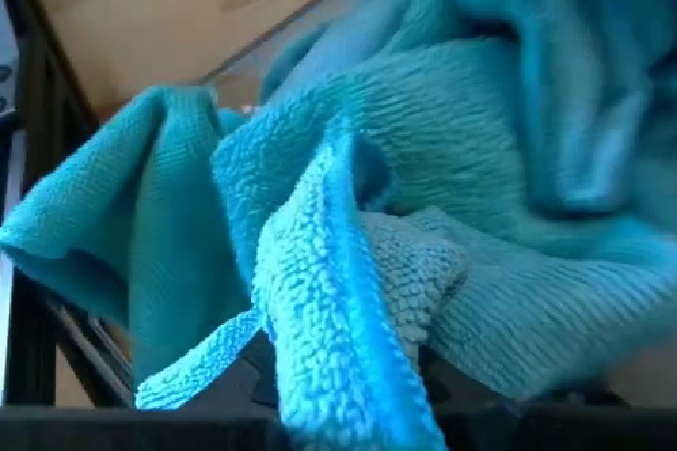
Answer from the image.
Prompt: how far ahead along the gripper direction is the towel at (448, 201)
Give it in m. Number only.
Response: 0.027

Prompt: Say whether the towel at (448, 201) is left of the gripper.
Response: nope

